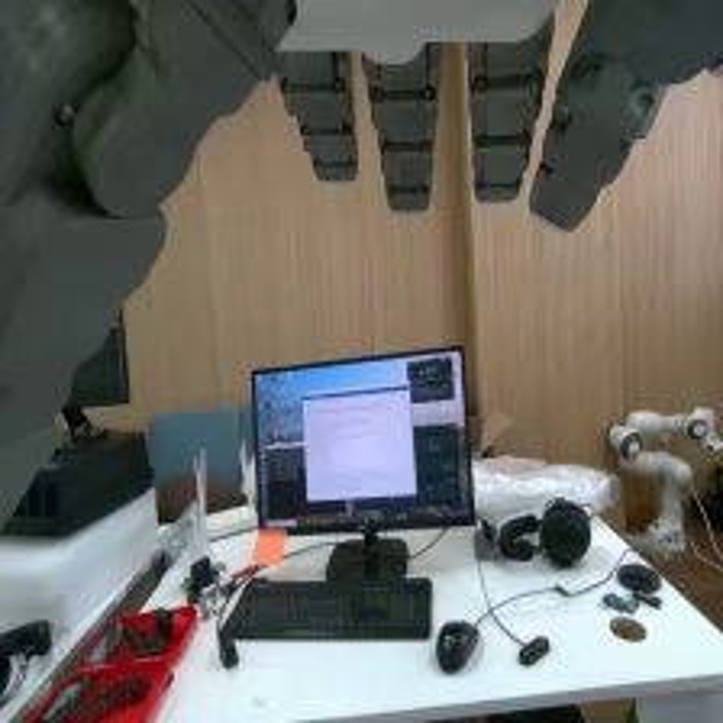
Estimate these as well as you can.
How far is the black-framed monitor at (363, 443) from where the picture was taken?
109 cm

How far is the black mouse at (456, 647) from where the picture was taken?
78 cm

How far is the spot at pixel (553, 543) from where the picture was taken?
100 cm

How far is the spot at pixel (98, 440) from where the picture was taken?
120 cm

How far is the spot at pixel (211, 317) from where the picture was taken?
267 cm

